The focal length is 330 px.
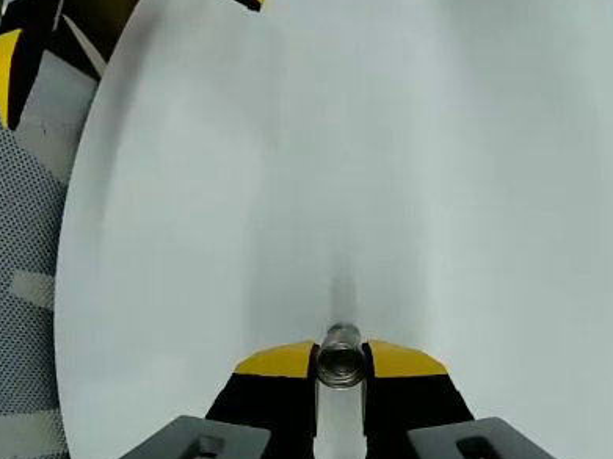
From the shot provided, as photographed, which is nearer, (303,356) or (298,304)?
(303,356)

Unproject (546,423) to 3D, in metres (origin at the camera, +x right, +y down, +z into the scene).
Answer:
(0.140, 0.124, 0.136)

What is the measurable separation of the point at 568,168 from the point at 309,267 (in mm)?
182

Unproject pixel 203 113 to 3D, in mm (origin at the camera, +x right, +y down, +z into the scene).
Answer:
(-69, -74, 200)

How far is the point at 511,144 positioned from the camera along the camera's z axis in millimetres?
176

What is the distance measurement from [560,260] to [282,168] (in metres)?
0.18

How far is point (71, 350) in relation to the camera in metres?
0.17

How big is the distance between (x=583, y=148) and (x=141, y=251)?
304 mm

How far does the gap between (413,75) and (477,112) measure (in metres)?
0.05

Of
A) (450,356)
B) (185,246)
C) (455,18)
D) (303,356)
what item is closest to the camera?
(303,356)

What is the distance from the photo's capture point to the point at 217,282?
0.575ft

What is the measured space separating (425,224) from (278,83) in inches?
5.01

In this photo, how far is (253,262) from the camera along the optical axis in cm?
17.6

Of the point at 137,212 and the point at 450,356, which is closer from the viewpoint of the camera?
the point at 450,356

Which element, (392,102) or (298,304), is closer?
(298,304)

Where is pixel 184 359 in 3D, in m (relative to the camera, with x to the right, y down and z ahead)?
(-0.069, 0.074, 0.167)

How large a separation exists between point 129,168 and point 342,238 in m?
0.15

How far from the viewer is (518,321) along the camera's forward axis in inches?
6.05

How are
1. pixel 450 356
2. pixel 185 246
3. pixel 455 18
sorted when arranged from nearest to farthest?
pixel 450 356, pixel 185 246, pixel 455 18

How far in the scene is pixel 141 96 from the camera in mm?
210

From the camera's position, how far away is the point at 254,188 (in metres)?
0.18

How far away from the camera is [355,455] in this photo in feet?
0.48

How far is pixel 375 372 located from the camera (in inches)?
3.47
